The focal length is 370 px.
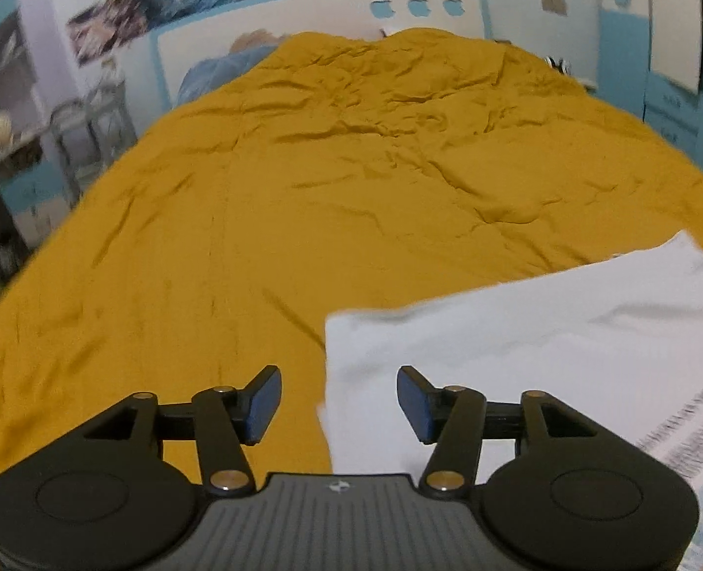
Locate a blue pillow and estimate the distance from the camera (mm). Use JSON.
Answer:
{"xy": [224, 71], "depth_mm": 1031}

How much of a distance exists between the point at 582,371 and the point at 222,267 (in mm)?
396

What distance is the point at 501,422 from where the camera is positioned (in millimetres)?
93

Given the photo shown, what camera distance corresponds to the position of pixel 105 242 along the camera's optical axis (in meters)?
0.523

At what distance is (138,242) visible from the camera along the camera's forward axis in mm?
509

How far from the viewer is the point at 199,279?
0.413 metres

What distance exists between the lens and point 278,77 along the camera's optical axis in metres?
0.999

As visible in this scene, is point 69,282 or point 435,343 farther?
point 69,282

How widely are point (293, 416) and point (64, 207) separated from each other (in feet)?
5.364

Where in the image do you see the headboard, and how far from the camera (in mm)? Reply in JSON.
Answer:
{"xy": [317, 16], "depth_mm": 1254}

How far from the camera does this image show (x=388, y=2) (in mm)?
1232

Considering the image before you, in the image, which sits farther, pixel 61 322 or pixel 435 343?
pixel 61 322

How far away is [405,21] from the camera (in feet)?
4.211

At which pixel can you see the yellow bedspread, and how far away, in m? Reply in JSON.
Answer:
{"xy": [288, 194], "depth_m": 0.560}

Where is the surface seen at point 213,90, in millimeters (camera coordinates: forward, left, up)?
(999, 433, 625)

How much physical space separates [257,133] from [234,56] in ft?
1.702

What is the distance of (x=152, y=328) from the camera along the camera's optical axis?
1.161 ft

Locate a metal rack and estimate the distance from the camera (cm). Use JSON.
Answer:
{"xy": [91, 130], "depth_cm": 121.6}

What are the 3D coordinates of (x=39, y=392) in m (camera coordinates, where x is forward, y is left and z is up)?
(0.286, 0.346, -0.119)

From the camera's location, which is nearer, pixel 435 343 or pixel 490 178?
pixel 435 343

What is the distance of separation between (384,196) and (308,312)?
0.239 meters
